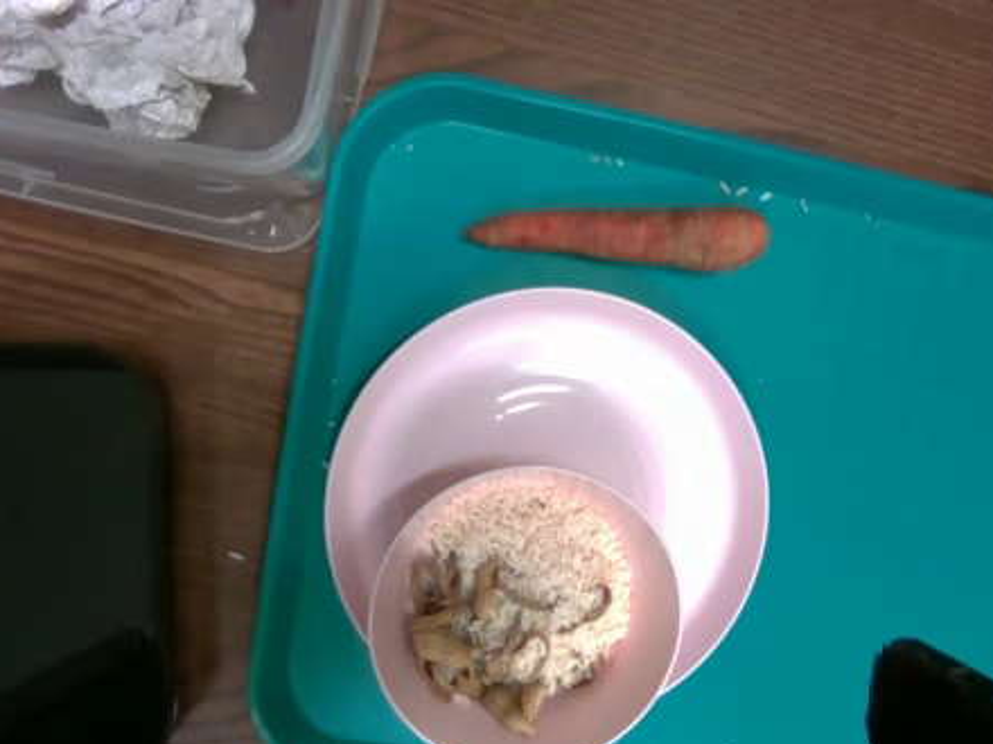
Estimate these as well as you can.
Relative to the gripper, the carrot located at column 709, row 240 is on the right.
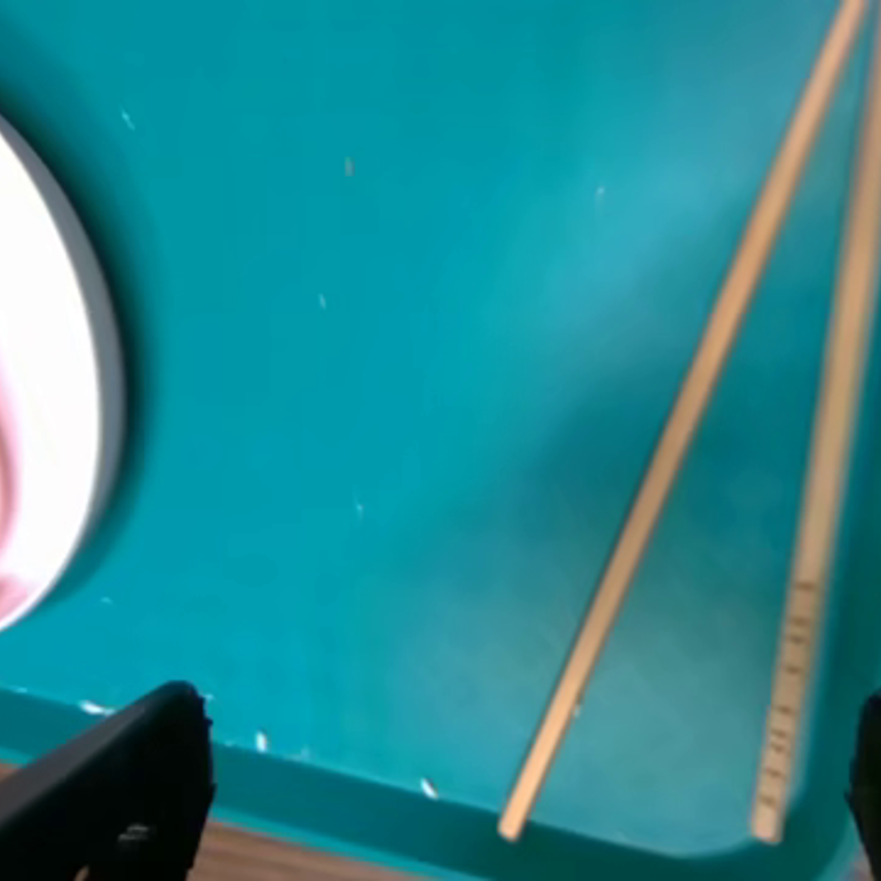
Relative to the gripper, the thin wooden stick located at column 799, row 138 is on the right.
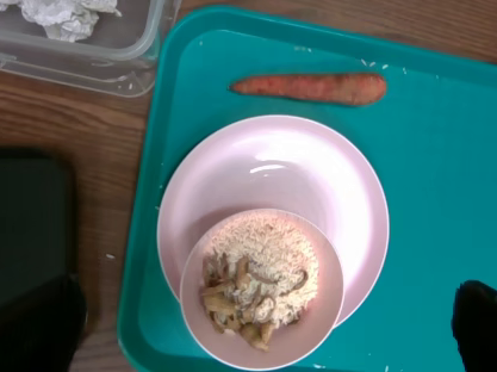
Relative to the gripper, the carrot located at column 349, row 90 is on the right.
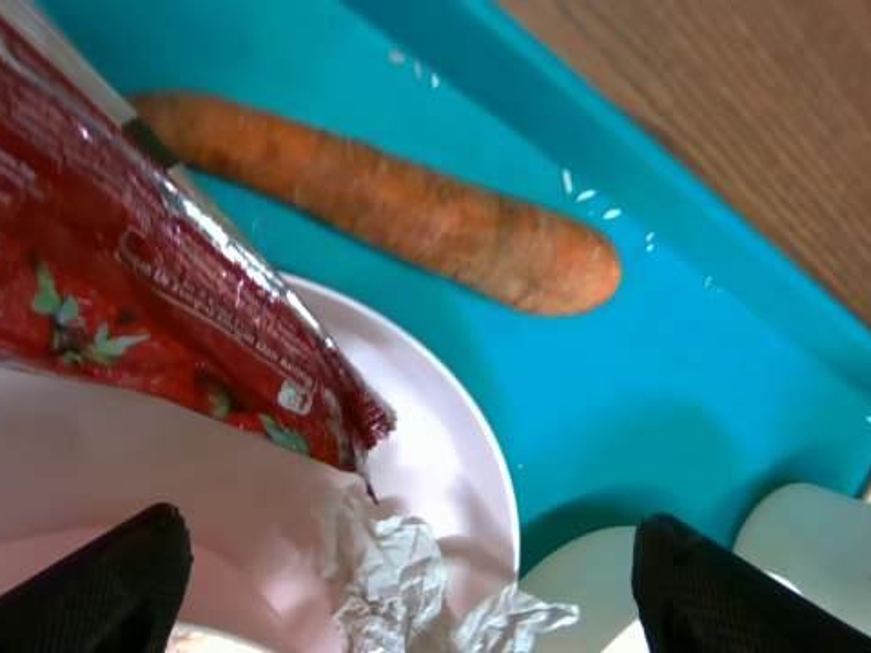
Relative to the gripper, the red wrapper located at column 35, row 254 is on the left.
